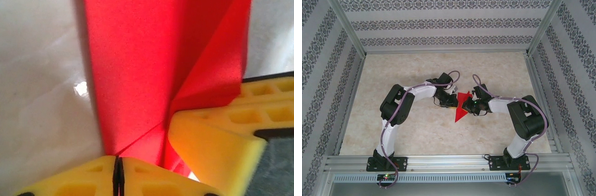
> How far off are the gripper fingertips from the red paper at column 159, row 21 in cm? Leave out the unit.
5.7
